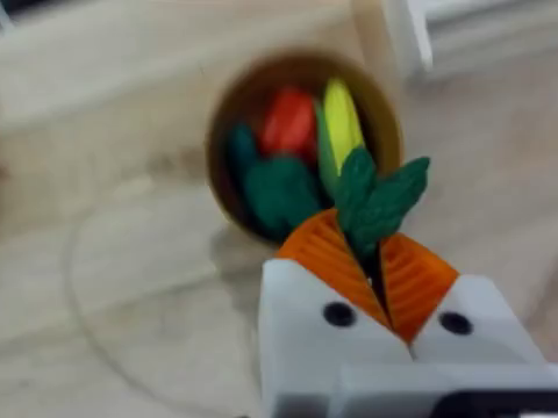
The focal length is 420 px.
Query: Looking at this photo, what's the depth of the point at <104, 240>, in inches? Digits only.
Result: 15.2
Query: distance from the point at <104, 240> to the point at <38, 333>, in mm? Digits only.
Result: 106
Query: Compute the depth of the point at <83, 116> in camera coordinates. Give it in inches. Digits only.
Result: 15.2
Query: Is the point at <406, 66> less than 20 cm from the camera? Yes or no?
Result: No
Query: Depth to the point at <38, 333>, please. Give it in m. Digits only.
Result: 0.380
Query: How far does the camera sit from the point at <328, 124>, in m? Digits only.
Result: 0.315
